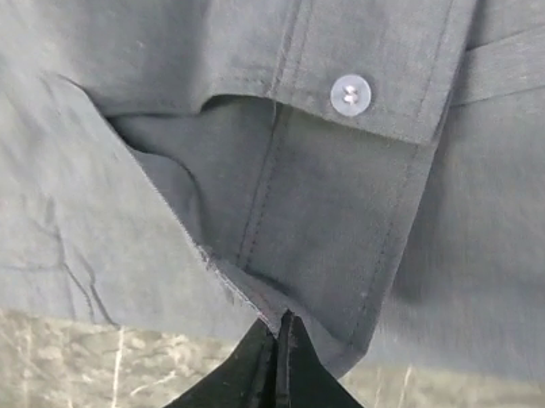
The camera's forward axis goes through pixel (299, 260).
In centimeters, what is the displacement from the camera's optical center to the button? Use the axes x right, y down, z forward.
(1.6, -5.2, 16.4)
